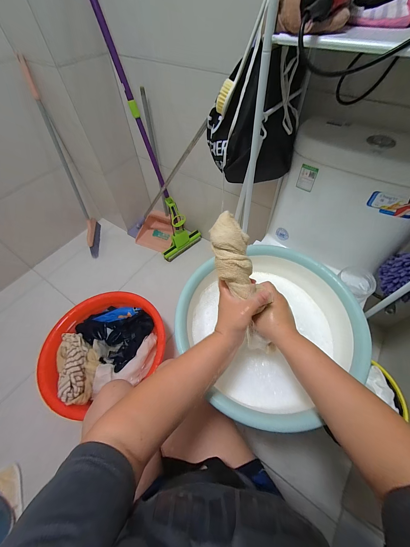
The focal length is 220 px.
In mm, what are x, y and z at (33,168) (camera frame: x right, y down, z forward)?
(-963, -593, 1214)

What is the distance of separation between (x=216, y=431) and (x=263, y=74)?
746mm

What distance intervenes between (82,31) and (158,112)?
14.28 inches

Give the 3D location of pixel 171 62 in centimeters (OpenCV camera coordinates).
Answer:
(-13.7, -87.6, 89.7)

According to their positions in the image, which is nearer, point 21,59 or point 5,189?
point 21,59

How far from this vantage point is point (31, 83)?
37.62 inches

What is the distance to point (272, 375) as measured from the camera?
44.2 centimetres

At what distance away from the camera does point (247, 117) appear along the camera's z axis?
1.681 ft

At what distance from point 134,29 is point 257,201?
0.791 meters

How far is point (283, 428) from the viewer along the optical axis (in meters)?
0.346

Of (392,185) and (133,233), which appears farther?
(133,233)

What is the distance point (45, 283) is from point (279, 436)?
1.427m

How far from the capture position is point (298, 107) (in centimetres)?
61.2

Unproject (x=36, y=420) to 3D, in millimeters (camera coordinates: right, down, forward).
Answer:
(-731, 635, 935)

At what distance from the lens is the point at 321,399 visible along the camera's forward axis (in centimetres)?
29.4

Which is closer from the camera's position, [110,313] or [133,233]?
[110,313]

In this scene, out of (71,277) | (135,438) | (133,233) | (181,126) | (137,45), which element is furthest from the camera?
(133,233)

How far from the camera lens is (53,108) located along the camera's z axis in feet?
3.414

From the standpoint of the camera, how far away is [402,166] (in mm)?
461

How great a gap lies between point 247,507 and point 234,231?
1.136ft

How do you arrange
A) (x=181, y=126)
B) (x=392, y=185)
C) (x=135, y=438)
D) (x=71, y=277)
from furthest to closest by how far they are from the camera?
(x=71, y=277)
(x=181, y=126)
(x=392, y=185)
(x=135, y=438)

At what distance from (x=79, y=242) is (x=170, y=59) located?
1.060 metres

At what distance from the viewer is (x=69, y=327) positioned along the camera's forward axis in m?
0.916
